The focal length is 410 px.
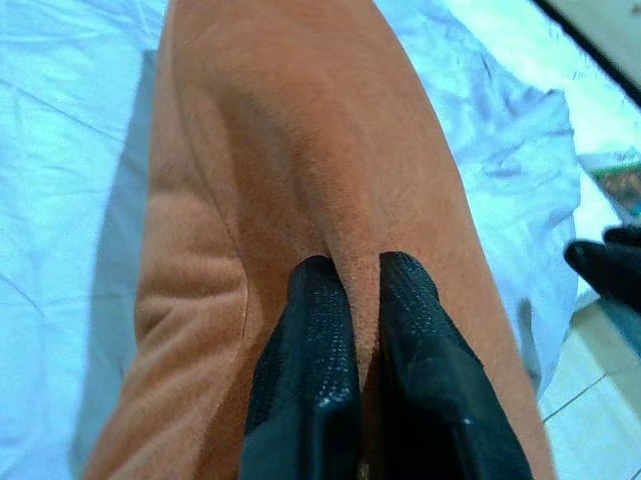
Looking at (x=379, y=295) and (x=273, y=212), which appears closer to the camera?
(x=379, y=295)

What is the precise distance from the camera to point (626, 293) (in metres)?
0.194

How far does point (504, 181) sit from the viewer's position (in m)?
0.432

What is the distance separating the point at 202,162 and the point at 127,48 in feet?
0.882

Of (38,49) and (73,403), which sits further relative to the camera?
(38,49)

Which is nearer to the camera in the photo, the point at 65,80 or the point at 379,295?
the point at 379,295

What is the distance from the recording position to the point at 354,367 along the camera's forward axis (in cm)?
6.2

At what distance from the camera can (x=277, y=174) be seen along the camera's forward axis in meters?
0.107

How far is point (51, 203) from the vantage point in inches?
9.39

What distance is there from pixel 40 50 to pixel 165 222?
0.256 m

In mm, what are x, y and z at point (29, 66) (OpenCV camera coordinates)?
(-207, -123, 283)

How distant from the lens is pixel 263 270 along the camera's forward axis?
10.6 cm

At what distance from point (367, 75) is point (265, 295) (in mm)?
87

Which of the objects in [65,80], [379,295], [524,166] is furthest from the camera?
[524,166]

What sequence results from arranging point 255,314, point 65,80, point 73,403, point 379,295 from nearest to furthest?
point 379,295
point 255,314
point 73,403
point 65,80

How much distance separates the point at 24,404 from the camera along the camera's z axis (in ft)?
0.620

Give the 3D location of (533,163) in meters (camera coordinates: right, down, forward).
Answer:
(0.250, -0.090, 0.476)

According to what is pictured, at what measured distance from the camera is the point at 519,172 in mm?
455

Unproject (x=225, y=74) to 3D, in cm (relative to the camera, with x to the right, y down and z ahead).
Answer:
(-3.1, -5.3, 13.0)

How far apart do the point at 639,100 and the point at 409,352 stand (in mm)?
1112

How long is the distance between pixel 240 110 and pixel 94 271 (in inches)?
6.43

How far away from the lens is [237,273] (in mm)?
112

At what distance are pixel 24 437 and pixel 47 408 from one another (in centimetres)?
1.4
